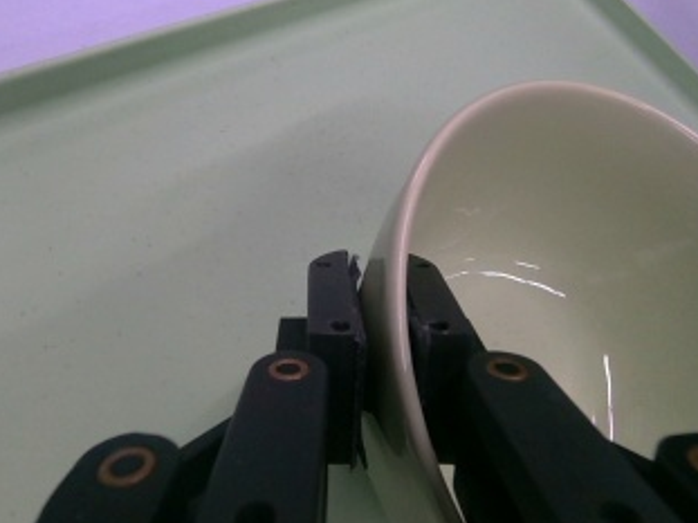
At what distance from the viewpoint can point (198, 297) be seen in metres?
0.126

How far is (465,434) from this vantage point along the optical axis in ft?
0.219

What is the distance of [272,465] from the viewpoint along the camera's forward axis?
0.052 meters

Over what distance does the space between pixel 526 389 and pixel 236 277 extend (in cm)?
8.8

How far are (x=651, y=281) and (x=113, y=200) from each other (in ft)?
0.487

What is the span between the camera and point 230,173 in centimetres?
14.5

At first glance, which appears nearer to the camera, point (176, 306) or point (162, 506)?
point (162, 506)

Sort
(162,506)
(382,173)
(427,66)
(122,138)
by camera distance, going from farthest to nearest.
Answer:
(427,66)
(382,173)
(122,138)
(162,506)

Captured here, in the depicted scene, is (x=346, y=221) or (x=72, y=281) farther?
(x=346, y=221)

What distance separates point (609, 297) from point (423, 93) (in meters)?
0.102

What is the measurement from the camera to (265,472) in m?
0.051

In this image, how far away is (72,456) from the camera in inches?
3.99

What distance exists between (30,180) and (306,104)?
9.0 cm

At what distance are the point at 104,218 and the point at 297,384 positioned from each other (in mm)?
88

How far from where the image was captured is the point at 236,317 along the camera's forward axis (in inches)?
5.04

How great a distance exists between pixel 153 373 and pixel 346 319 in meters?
0.063

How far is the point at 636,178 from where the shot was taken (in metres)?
0.124

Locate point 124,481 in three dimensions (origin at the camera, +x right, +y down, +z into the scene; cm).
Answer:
(-2.5, 2.4, 5.2)

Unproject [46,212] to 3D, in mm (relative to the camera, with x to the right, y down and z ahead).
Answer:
(-78, -13, 120)

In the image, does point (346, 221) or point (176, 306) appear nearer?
point (176, 306)

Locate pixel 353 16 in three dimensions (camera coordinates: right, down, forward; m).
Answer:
(0.002, -0.099, 0.197)

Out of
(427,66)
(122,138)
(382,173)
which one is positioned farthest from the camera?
(427,66)

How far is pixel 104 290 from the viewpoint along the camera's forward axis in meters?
0.118
